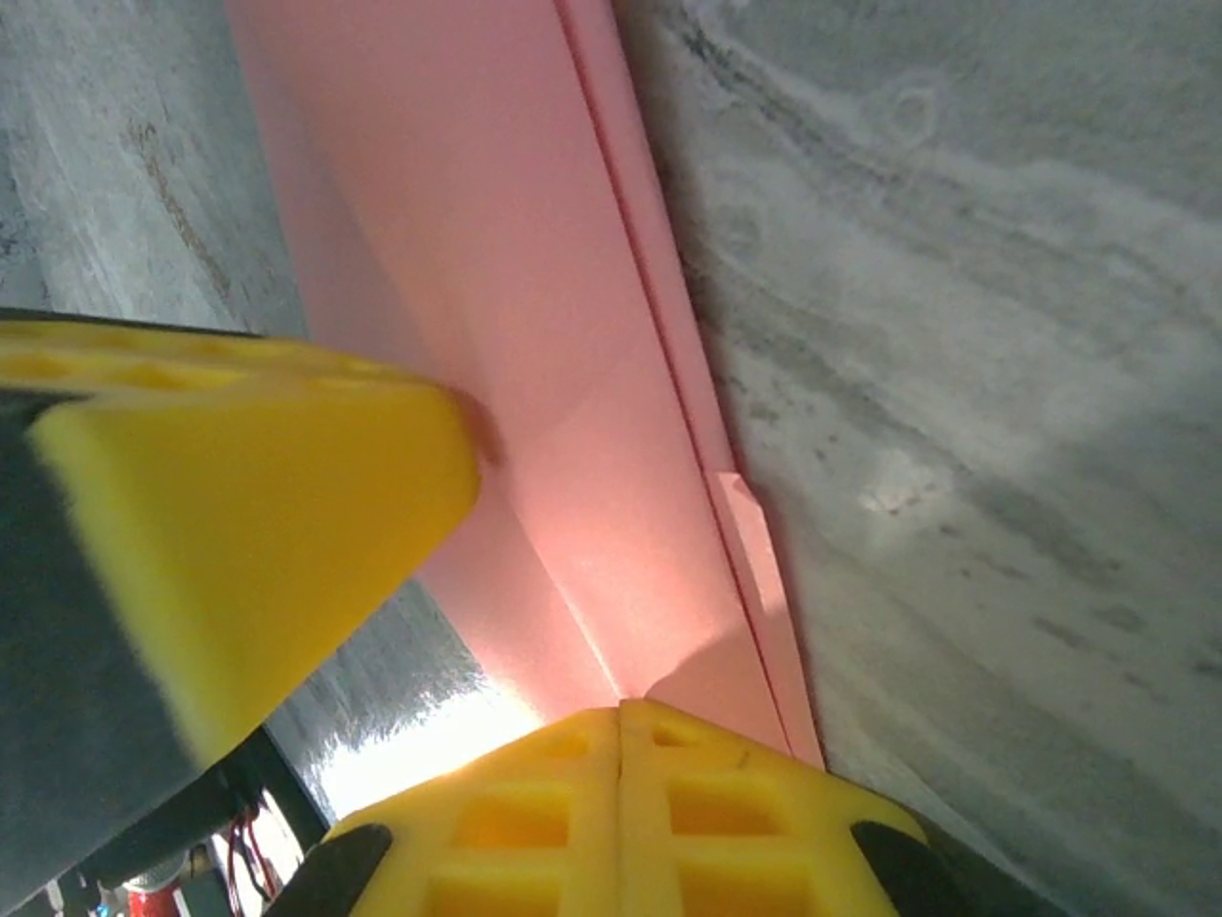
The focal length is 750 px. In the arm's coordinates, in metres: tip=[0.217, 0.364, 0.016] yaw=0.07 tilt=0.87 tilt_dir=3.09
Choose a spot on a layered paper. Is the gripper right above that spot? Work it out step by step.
Layered paper: pixel (516, 287)
Going straight down, the gripper lands at: (637, 732)
Error right in the image ≈ -0.015 m
Error up in the image ≈ 0.054 m
Image right, in the arm's axes = (cos(yaw), sin(yaw)) = (cos(0.07), sin(0.07)) = (0.998, 0.070)
Image up, in the arm's axes = (-sin(yaw), cos(yaw)) = (-0.070, 0.998)
Move = error right × image right + error up × image up = -0.015 × (0.998, 0.070) + 0.054 × (-0.070, 0.998) = (-0.019, 0.053) m
Target = tip + move = (0.217, 0.364) + (-0.019, 0.053) = (0.198, 0.417) m
Length of the move = √((-0.019)² + 0.053²) = 0.056 m
Lined up (within 0.02 m)? 0.056 ≥ 0.02, so no
